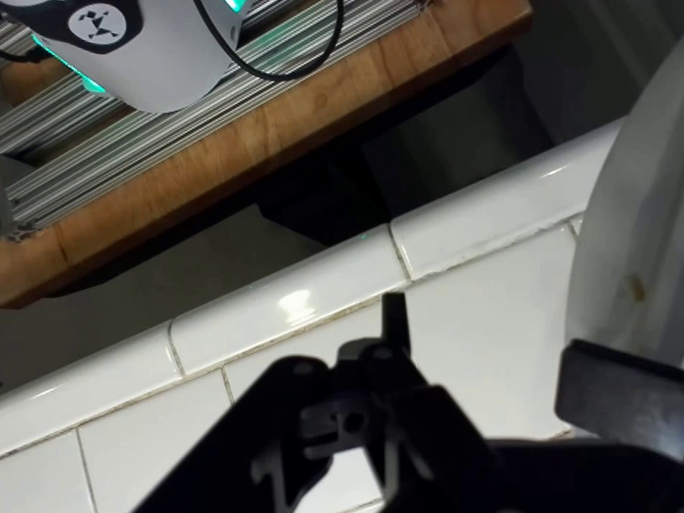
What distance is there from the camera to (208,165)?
1.729 feet

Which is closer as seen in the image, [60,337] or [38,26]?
[38,26]

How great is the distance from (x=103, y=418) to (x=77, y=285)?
28.8 cm

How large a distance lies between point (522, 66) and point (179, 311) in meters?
0.972

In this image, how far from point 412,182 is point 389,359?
3.562 feet

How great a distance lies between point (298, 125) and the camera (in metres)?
0.503

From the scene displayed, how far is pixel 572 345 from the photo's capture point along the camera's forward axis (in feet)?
0.465

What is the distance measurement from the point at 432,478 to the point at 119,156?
1.742 ft

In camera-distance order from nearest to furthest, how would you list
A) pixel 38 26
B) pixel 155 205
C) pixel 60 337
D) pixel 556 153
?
pixel 556 153, pixel 38 26, pixel 155 205, pixel 60 337

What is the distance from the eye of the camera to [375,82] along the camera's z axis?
0.483 metres

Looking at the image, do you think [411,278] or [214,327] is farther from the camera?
[214,327]

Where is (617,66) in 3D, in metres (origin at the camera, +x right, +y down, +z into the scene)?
(0.327, -0.225, 0.601)

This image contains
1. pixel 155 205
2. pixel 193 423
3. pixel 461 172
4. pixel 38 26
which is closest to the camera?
pixel 193 423

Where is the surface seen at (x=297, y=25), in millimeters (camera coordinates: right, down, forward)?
(-40, -210, 484)

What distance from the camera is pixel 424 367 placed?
0.293 metres

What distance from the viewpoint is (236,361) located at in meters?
0.329

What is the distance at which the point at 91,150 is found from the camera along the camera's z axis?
0.545 m

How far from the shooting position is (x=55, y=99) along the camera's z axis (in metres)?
0.552

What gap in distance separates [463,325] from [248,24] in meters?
0.369

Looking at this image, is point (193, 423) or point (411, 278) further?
point (193, 423)

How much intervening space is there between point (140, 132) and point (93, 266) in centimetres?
15.0

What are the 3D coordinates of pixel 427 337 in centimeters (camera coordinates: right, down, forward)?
(4.9, 4.6, 29.5)

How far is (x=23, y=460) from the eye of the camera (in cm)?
36.9
